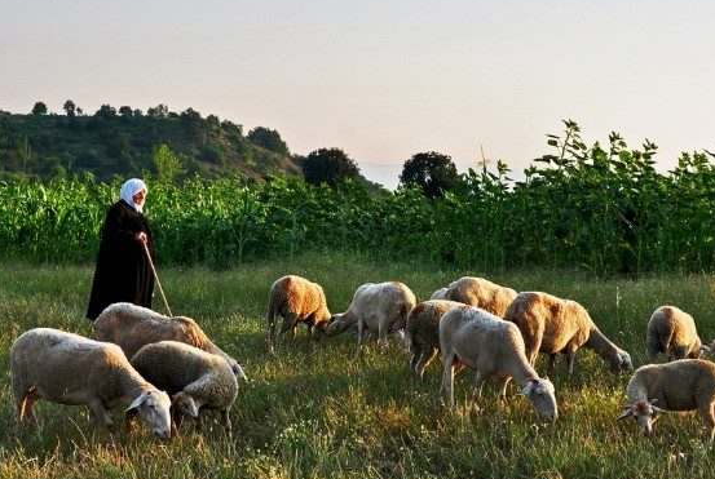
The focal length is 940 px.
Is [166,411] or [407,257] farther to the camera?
[407,257]

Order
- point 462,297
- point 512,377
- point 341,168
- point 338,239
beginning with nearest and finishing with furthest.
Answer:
1. point 512,377
2. point 462,297
3. point 338,239
4. point 341,168

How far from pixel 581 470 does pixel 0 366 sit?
702cm

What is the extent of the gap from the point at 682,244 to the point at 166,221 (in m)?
12.3

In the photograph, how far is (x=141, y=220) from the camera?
13109 mm

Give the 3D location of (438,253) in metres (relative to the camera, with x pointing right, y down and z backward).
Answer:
(1.83, 0.32, -21.01)

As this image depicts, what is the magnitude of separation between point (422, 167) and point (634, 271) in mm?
13862

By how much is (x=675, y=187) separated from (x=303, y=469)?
1416 centimetres

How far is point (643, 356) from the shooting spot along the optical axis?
1145 centimetres

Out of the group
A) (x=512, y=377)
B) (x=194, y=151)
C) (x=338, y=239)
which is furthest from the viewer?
(x=194, y=151)

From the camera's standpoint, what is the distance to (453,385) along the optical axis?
9628mm

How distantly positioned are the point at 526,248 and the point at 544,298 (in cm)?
970

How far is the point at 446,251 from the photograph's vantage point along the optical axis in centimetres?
2114

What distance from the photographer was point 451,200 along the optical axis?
71.8 feet

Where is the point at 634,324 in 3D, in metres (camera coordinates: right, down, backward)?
(3.87, 1.19, -13.08)

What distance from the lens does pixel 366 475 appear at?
697 centimetres

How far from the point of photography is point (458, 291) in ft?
38.0

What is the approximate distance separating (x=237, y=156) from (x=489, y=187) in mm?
59675

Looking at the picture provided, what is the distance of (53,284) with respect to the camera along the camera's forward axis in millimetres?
17619

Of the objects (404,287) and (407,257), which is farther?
(407,257)

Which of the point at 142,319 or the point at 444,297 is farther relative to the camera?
the point at 444,297

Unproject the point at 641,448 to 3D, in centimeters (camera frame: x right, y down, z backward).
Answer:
(224, 165, -737)

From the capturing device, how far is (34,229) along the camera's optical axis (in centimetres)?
2370
